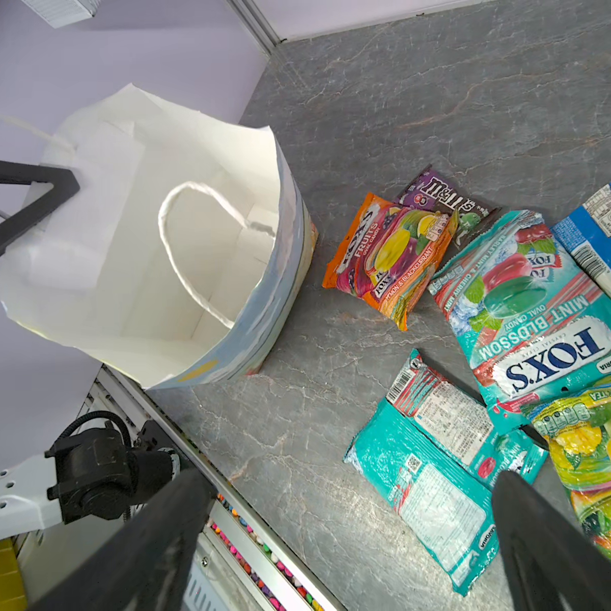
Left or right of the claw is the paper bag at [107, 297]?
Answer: left
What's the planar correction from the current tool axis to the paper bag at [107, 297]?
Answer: left: 8.2 inches, then down: 1.8 inches
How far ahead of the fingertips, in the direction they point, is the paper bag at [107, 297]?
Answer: 7.9 inches
